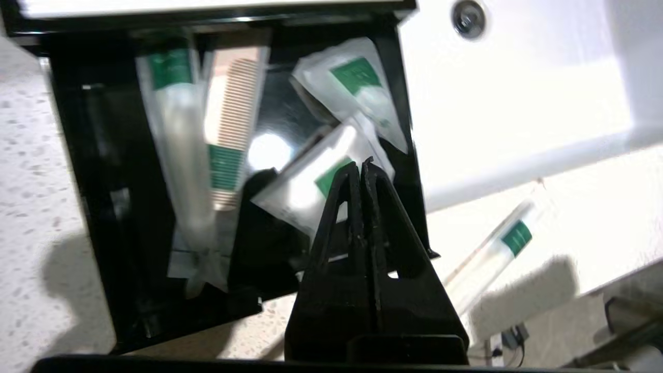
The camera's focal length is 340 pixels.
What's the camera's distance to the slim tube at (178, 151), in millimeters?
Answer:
Approximately 211mm
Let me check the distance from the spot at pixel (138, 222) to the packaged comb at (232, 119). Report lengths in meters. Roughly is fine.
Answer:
Approximately 0.09m
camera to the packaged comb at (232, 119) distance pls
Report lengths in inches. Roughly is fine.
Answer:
Approximately 9in
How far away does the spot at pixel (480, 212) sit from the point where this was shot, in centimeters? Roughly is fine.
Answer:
Approximately 30cm
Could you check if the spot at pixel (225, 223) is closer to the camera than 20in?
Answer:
Yep
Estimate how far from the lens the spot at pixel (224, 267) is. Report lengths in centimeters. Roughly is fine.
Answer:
Approximately 23cm
